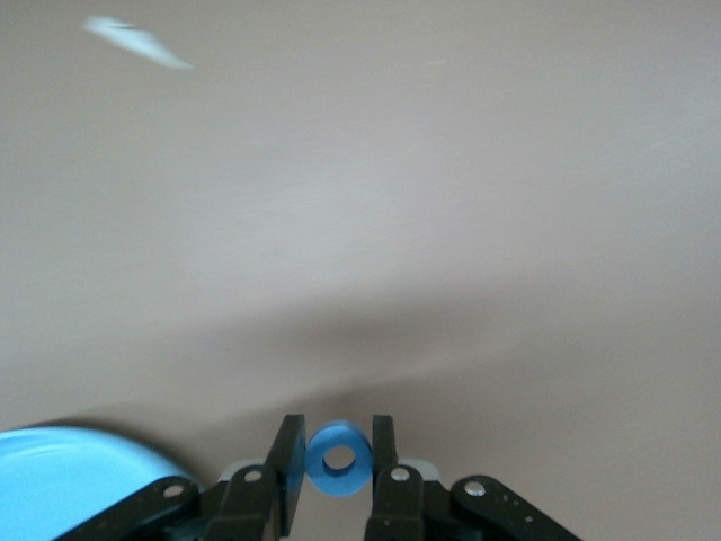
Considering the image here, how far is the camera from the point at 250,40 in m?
0.25

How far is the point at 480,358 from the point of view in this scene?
0.858ft

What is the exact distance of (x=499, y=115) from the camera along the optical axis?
0.851 ft

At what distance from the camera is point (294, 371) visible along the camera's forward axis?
25.5 centimetres

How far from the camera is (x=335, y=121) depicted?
25.4cm

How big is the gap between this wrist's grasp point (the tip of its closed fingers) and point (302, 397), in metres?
0.10

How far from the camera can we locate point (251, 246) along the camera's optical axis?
25.3 centimetres

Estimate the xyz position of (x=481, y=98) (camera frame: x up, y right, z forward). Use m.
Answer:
(0.105, 0.070, 0.259)

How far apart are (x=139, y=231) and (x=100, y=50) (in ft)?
0.34

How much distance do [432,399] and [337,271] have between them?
0.312 ft

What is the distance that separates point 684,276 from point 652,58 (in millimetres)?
135

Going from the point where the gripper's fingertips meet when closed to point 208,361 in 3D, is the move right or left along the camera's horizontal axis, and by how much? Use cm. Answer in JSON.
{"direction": "left", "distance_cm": 8.0}

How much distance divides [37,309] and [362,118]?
0.22 meters

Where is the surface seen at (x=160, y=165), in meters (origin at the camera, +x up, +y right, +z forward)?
(0.063, -0.117, 0.249)

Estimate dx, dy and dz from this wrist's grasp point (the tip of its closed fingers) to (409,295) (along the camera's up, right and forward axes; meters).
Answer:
(0.050, 0.037, 0.094)

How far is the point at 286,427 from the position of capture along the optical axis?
0.15m

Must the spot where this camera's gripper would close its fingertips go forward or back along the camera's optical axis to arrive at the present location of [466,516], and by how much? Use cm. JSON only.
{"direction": "back", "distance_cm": 6.2}

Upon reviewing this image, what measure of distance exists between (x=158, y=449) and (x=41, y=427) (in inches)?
2.33

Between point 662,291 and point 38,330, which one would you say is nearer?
point 38,330

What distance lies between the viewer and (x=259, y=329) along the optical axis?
25.4 centimetres

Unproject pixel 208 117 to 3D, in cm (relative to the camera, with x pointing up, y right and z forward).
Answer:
(9.1, -8.9, 25.0)

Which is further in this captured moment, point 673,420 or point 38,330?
point 673,420

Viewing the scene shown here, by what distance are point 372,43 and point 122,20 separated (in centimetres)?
14.3

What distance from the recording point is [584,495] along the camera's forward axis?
0.874 feet
